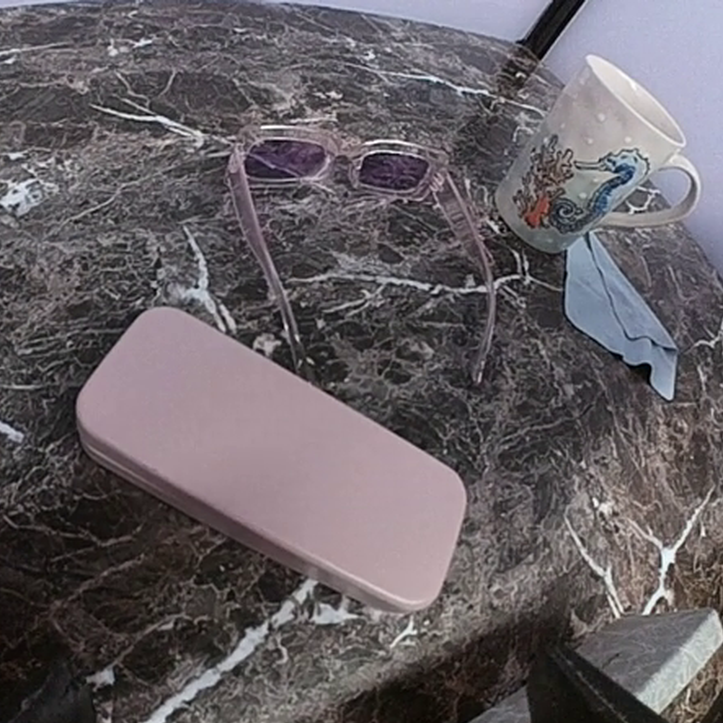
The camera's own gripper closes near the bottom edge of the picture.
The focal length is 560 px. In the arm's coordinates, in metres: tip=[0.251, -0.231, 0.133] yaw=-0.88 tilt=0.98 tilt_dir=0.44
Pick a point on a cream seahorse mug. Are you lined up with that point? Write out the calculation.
Cream seahorse mug: pixel (606, 134)
Going straight down, the gripper lands at: (201, 684)
Gap right in the picture: about 0.210 m
Gap up in the picture: about 0.293 m
Picture right, in the arm's axes = (cos(yaw), sin(yaw)) = (cos(-0.88), sin(-0.88)) = (0.637, -0.771)
Picture up, in the arm's axes = (-sin(yaw), cos(yaw)) = (0.771, 0.637)
Move = gap right * picture right + gap up * picture up = 0.210 * (0.637, -0.771) + 0.293 * (0.771, 0.637) = (0.360, 0.025) m
Target = tip + move = (0.251, -0.231) + (0.360, 0.025) = (0.611, -0.206) m
Length of the move = sqrt(0.360^2 + 0.025^2) = 0.361 m
Lined up (within 0.02 m)? 0.361 >= 0.02, so no
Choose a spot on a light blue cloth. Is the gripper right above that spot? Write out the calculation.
Light blue cloth: pixel (606, 309)
Going straight down, the gripper lands at: (201, 684)
Gap right in the picture: about 0.297 m
Gap up in the picture: about 0.254 m
Picture right, in the arm's axes = (cos(yaw), sin(yaw)) = (cos(-0.88), sin(-0.88)) = (0.637, -0.771)
Picture up, in the arm's axes = (-sin(yaw), cos(yaw)) = (0.771, 0.637)
Move = gap right * picture right + gap up * picture up = 0.297 * (0.637, -0.771) + 0.254 * (0.771, 0.637) = (0.385, -0.067) m
Target = tip + move = (0.251, -0.231) + (0.385, -0.067) = (0.636, -0.298) m
Length of the move = sqrt(0.385^2 + (-0.067)^2) = 0.391 m
Lined up (within 0.02 m)? 0.391 >= 0.02, so no
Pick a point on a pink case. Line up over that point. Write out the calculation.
Pink case: pixel (186, 412)
Going straight down, the gripper lands at: (201, 684)
Gap right in the picture: about -0.017 m
Gap up in the picture: about 0.099 m
Picture right, in the arm's axes = (cos(yaw), sin(yaw)) = (cos(-0.88), sin(-0.88)) = (0.637, -0.771)
Picture up, in the arm's axes = (-sin(yaw), cos(yaw)) = (0.771, 0.637)
Move = gap right * picture right + gap up * picture up = -0.017 * (0.637, -0.771) + 0.099 * (0.771, 0.637) = (0.066, 0.076) m
Target = tip + move = (0.251, -0.231) + (0.066, 0.076) = (0.317, -0.155) m
Length of the move = sqrt(0.066^2 + 0.076^2) = 0.101 m
Lined up to begin with (within 0.02 m)? 0.101 >= 0.02, so no
